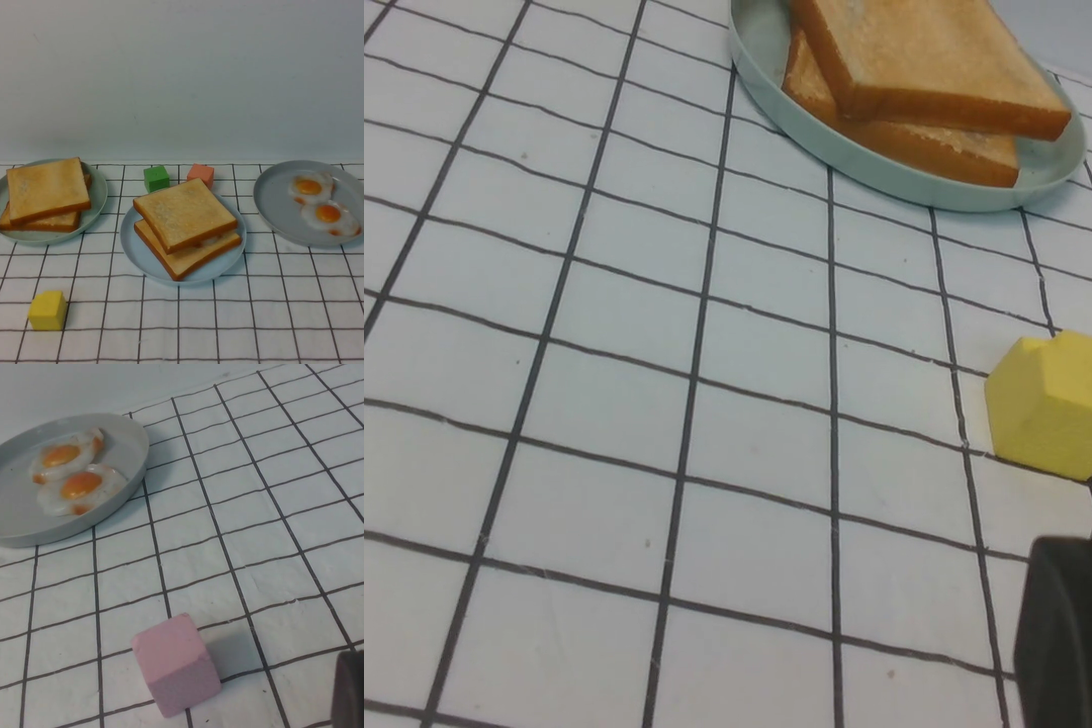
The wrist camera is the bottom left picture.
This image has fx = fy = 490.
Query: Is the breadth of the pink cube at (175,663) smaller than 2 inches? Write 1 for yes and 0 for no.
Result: 1
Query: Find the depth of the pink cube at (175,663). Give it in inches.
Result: 9.6
